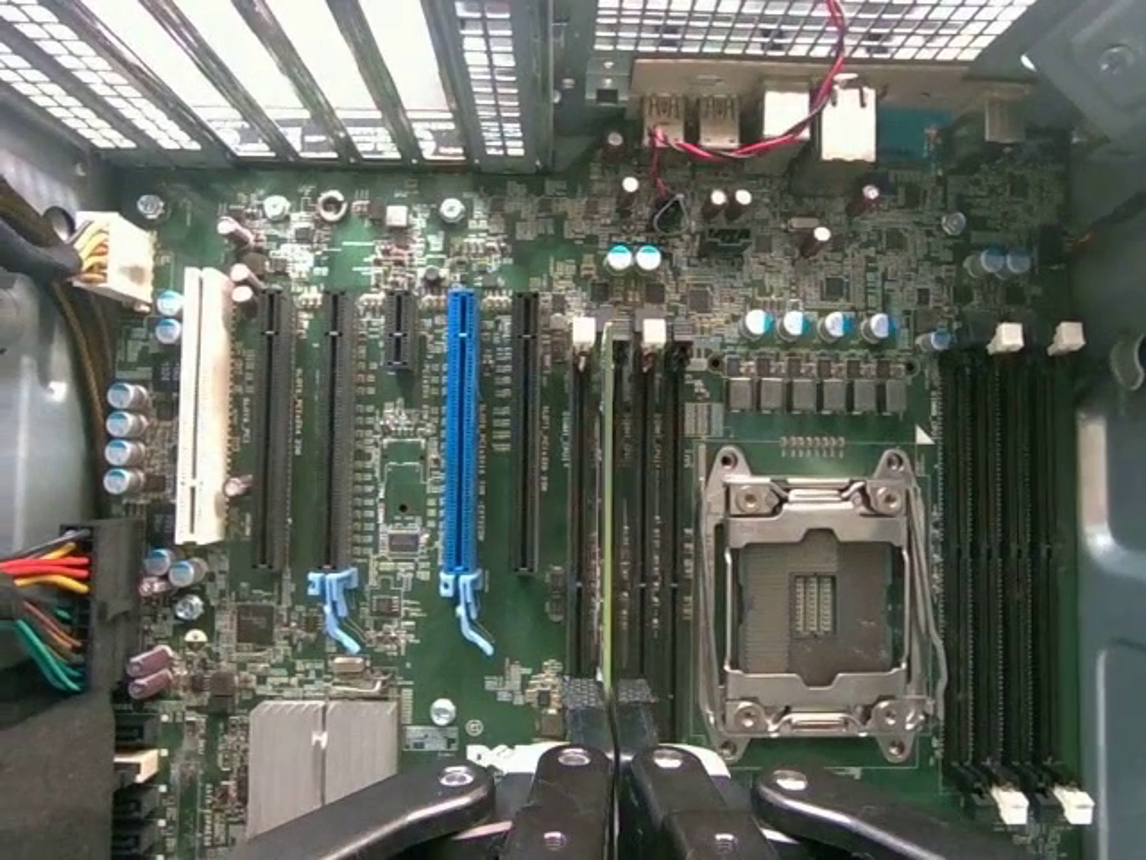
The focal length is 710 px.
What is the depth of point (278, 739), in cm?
21.8
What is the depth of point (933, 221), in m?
0.24
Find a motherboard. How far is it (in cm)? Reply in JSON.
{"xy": [709, 434], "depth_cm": 23.5}
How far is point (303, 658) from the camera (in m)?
0.23
